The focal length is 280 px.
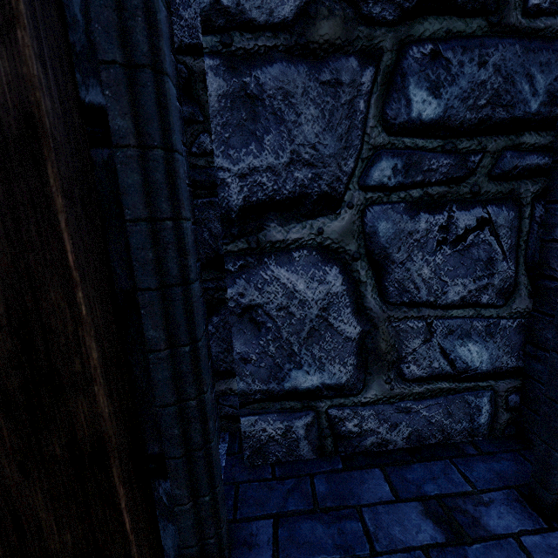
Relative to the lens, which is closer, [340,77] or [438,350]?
[340,77]

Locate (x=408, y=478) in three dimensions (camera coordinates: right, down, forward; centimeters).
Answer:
(64, 99, 139)

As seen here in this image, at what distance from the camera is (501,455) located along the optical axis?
148 centimetres

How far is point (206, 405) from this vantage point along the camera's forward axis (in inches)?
35.6

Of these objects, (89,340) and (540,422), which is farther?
(540,422)

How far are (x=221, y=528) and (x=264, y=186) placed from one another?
4.39 ft

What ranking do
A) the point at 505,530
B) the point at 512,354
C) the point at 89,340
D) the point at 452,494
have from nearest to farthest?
the point at 89,340 < the point at 505,530 < the point at 452,494 < the point at 512,354

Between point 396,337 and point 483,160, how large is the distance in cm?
92

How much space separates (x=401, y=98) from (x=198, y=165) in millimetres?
982

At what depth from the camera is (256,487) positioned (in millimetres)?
1386

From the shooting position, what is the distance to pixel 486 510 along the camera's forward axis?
1.22 m

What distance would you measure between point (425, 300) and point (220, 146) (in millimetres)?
1211

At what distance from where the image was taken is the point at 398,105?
120cm

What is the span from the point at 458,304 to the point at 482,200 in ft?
1.69

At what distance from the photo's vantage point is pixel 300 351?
140 centimetres

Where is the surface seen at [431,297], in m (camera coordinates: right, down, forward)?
(0.76, 0.09, 1.40)

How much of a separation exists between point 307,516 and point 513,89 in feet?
6.86

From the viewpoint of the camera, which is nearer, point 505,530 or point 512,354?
point 505,530

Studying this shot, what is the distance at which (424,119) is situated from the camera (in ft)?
4.01

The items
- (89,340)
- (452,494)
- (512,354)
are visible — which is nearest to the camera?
(89,340)

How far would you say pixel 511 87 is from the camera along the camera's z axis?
1.22m

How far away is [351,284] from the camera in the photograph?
1352 millimetres

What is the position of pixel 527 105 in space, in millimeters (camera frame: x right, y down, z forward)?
(1106, -772, 1244)
